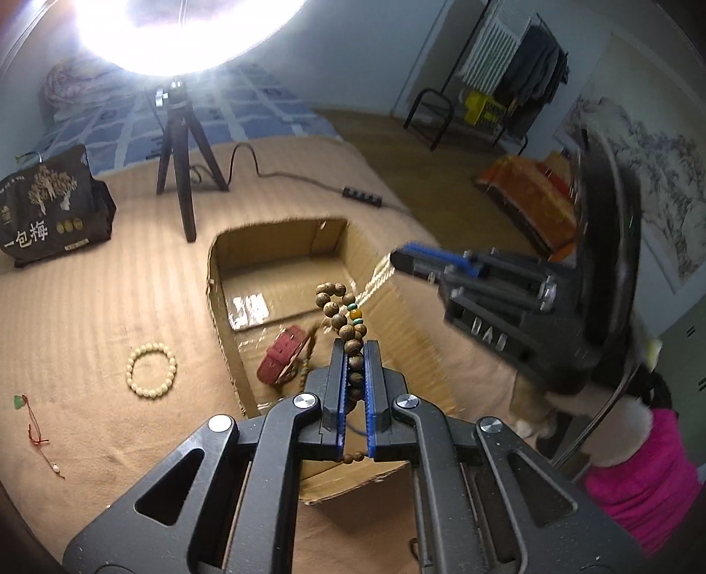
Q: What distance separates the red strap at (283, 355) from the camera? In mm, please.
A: 204
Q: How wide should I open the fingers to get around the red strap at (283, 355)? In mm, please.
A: 23
